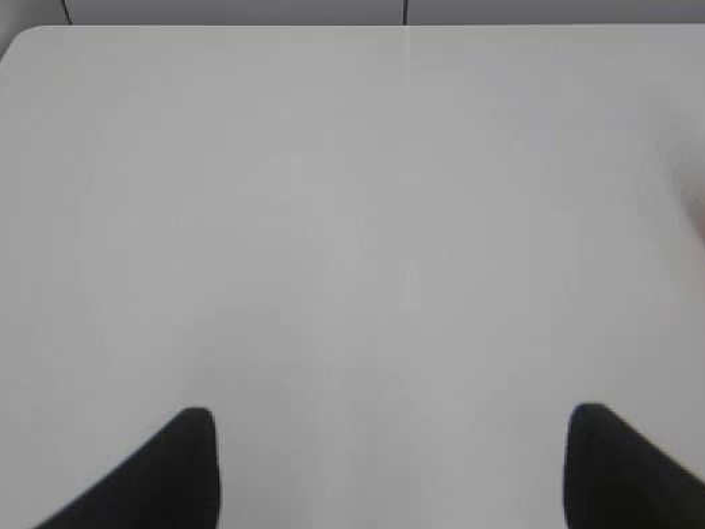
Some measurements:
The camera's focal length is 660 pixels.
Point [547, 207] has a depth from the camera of 495 mm.
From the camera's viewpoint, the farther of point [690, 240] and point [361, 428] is point [690, 240].
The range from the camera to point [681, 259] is 461 mm.
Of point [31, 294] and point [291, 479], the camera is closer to point [291, 479].
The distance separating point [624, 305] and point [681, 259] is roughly 67 mm.
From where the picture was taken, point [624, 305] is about 431 mm away.
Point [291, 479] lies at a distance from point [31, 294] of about 214 mm.
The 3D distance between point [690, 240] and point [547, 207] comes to 103 mm.
